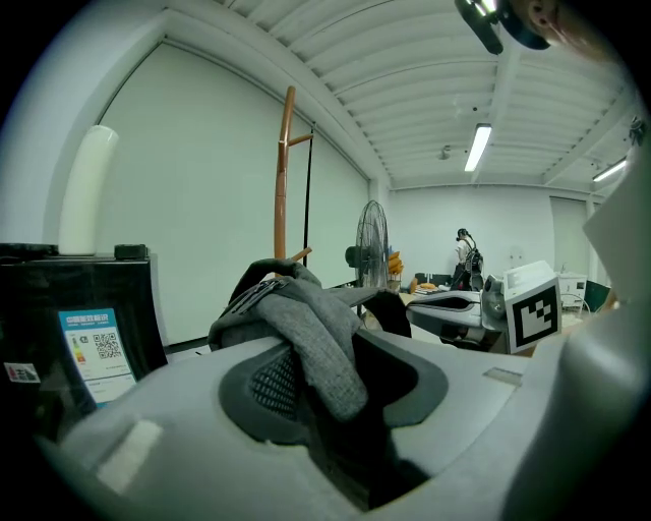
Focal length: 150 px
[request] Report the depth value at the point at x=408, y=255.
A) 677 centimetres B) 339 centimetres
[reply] B)
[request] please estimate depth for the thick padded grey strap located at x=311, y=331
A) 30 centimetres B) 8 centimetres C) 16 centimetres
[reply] B)
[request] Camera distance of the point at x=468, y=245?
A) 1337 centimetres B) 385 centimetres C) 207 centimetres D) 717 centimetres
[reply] C)
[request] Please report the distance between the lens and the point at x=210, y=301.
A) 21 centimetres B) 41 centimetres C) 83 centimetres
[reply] C)
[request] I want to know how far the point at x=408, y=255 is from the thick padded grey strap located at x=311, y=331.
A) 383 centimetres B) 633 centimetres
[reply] A)
